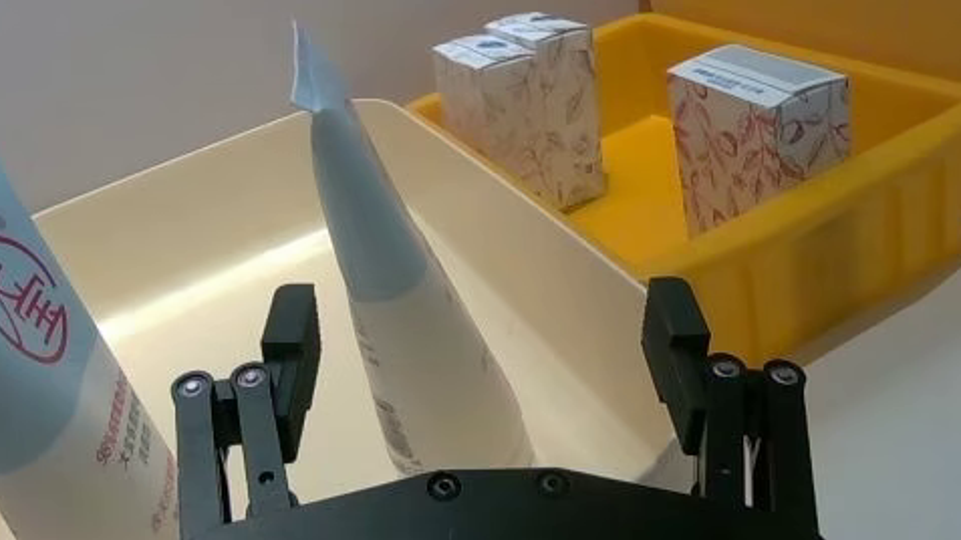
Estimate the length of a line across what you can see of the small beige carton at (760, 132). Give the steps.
Physical span ≈ 7.0 cm
Edge pixels: (674, 145), (848, 120)
Apparent span = √((848 − 674)² + (145 − 120)²) = 176 px
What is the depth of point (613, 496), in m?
0.122
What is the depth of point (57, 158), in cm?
43.8
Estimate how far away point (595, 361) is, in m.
0.303
